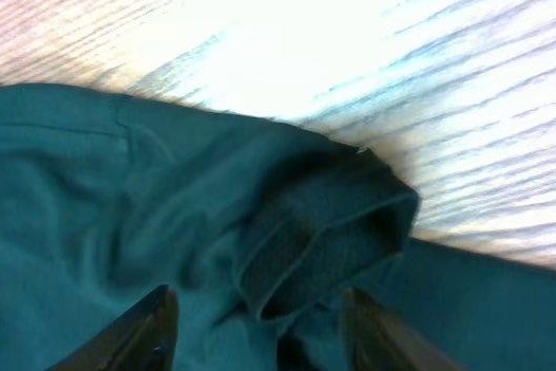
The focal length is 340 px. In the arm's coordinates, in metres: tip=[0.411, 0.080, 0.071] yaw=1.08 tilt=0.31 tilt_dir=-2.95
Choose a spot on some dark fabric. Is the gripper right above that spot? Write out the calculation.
Dark fabric: at (104, 196)
Going straight down, the gripper lands at: (282, 238)
Error right in the picture ~ -0.104 m
Error up in the picture ~ 0.006 m
Picture right, in the arm's axes = (cos(yaw), sin(yaw)) = (cos(1.08), sin(1.08)) = (0.471, 0.882)
Picture up, in the arm's axes = (-sin(yaw), cos(yaw)) = (-0.882, 0.471)
Move = error right * picture right + error up * picture up = -0.104 * (0.471, 0.882) + 0.006 * (-0.882, 0.471) = (-0.054, -0.089) m
Goal = tip + move = (0.411, 0.080) + (-0.054, -0.089) = (0.357, -0.009) m
Length of the move = sqrt((-0.054)**2 + (-0.089)**2) = 0.104 m
Lined up (within 0.02 m)? 0.104 >= 0.02, so no
